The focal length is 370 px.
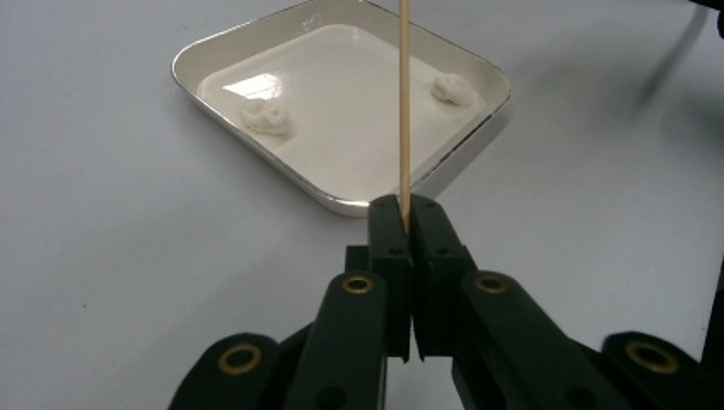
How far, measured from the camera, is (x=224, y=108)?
0.20 metres

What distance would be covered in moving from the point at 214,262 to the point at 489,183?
0.13 meters

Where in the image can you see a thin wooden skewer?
[405,103]

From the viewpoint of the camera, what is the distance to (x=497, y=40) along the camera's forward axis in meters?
0.29

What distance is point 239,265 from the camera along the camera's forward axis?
5.67 inches

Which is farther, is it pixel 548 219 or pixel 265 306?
pixel 548 219

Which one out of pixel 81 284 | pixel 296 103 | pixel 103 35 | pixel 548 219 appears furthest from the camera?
pixel 103 35

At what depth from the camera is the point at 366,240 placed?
0.16 metres

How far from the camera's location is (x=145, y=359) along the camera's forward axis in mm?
119

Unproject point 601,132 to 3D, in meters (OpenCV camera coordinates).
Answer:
(0.150, -0.045, 0.227)

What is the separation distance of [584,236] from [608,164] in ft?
0.20

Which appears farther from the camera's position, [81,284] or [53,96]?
[53,96]

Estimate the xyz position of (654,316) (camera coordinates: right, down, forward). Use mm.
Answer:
(121, 46, 151)

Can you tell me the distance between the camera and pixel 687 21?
35.5cm

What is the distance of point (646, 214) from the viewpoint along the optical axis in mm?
187

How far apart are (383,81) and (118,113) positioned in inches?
5.82

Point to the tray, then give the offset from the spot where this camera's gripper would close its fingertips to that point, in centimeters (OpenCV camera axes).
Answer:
(342, 94), offset (-2.1, -7.1, 10.4)

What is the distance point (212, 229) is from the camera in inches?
6.01

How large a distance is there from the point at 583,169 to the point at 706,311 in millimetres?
83
